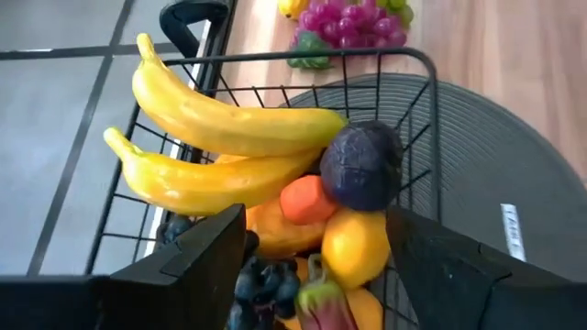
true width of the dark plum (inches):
2.1
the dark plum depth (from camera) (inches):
7.3
